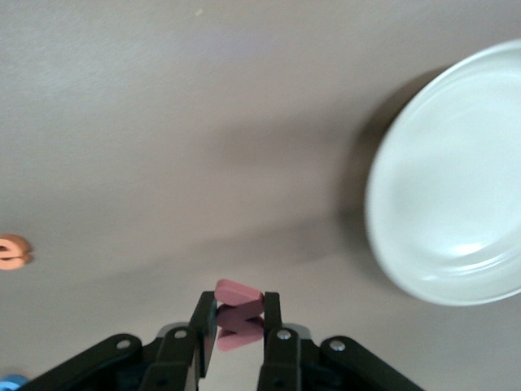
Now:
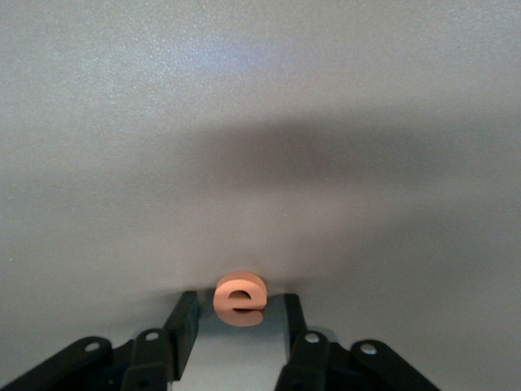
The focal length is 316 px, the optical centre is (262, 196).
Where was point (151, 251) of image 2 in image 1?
out of view
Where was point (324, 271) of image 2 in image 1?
[62, 228]
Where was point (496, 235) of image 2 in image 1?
[164, 193]
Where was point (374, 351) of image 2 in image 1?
on the gripper
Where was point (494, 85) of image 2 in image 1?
[127, 102]
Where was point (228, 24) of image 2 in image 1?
out of view
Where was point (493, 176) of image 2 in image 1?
[148, 156]
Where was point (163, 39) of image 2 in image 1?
out of view
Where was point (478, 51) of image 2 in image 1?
[109, 83]
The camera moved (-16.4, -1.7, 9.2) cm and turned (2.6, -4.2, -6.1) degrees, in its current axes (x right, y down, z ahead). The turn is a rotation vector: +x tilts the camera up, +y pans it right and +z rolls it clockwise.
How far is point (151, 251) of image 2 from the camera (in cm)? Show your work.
In image 1: out of view, so can't triangulate
Estimated depth ~ 15.0 cm
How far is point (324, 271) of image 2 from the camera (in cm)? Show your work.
In image 1: (62, 228)
Lens distortion: small
With the camera's turn undone = (62, 228) rotated by (-2.6, 4.2, 6.1) degrees = (89, 221)
Disparity in x = 89 - 324 = -235 px
Pixels from centre = 89 - 262 = -173 px
Depth = (focal length * move right - pixels from centre * move ahead) / disparity = (316 * (-16.4) - (-173) * 9.2) / (-235) = (-5182.4 - (-1591.6)) / (-235) = -3590.8 / (-235) = 15.3 cm
